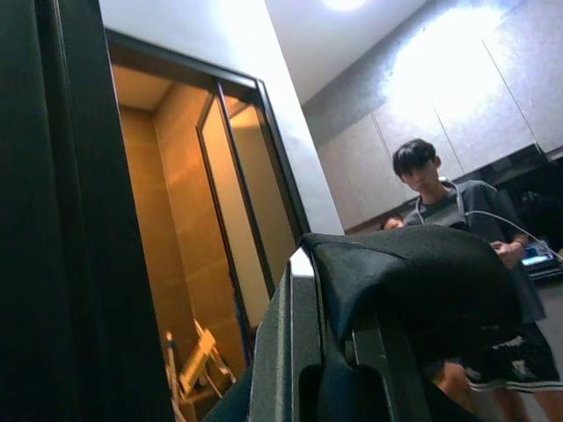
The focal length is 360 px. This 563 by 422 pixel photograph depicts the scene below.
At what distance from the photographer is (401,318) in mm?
79

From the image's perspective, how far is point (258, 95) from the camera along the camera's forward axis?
1652 millimetres

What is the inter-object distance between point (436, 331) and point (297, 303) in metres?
0.038

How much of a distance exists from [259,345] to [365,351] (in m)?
0.021

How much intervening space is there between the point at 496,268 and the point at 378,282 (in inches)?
1.47

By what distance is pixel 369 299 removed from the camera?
0.243ft

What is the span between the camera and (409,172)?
1.538m

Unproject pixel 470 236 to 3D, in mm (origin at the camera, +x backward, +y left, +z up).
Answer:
(-97, -51, -8)

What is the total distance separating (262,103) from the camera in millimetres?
1636

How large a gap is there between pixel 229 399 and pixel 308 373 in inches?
0.82

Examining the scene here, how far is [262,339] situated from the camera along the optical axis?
0.074 metres

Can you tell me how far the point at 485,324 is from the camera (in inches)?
3.56

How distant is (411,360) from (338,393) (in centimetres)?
1.6

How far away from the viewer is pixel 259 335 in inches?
2.97

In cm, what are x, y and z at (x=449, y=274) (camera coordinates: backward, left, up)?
(-8.4, -4.0, -1.6)

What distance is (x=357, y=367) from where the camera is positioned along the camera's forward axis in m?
0.066

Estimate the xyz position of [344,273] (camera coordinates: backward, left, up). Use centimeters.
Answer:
(-8.1, -1.4, -1.5)
